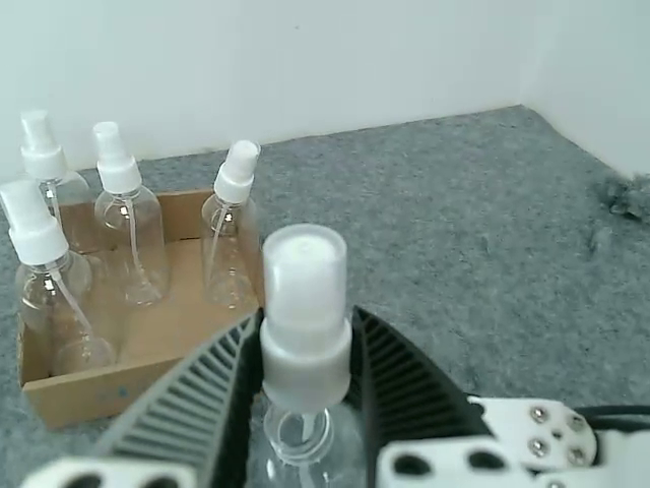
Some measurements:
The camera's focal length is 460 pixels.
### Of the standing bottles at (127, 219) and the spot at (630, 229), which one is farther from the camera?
spot at (630, 229)

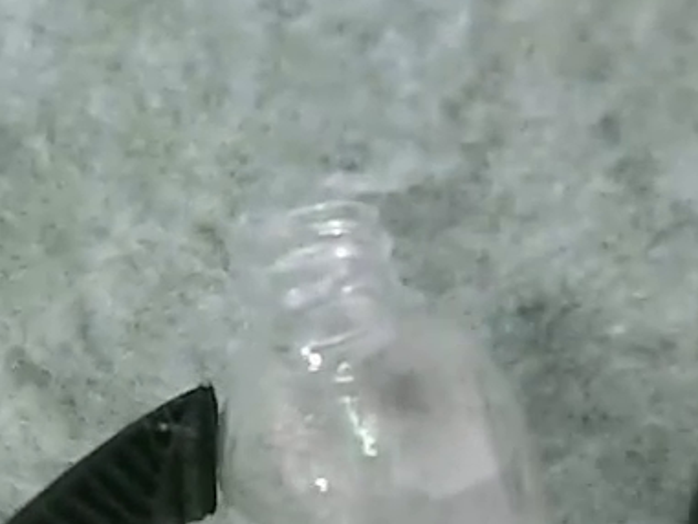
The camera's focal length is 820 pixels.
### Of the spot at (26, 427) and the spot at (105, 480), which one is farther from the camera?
spot at (26, 427)

